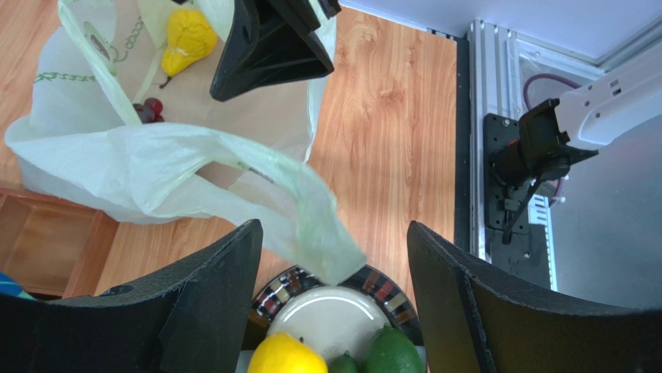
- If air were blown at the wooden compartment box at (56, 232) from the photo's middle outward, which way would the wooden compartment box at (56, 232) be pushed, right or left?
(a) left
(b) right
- a
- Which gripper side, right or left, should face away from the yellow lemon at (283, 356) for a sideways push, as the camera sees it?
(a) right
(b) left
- a
